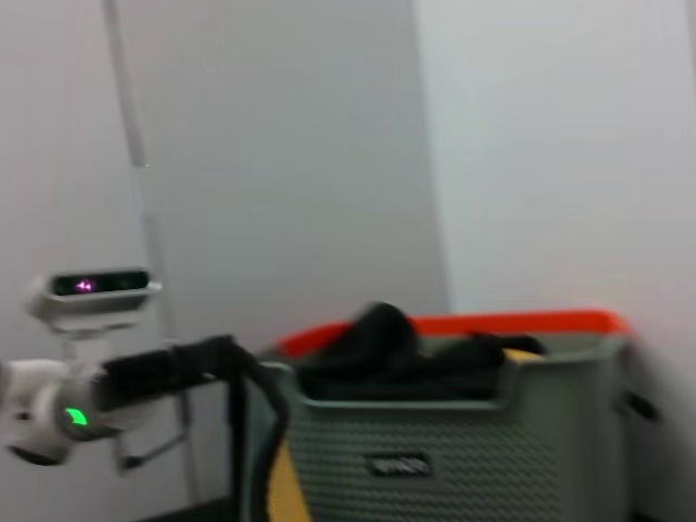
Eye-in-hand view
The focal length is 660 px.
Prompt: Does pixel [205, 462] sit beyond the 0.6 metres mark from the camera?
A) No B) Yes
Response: B)

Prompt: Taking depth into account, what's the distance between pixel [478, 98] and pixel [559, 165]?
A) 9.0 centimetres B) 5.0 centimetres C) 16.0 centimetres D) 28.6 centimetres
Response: C)

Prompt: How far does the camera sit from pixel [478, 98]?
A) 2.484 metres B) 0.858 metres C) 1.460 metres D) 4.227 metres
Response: B)

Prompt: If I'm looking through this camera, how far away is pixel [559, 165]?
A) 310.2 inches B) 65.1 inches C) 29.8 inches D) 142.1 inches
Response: C)

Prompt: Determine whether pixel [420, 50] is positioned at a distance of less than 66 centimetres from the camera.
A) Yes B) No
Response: B)

